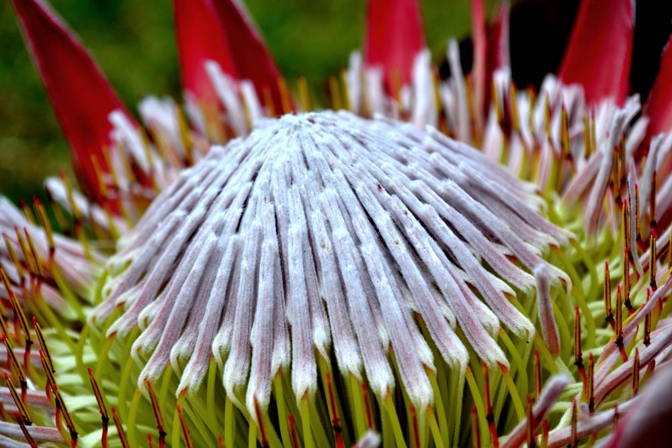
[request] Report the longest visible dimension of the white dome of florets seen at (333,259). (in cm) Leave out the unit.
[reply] 7.2
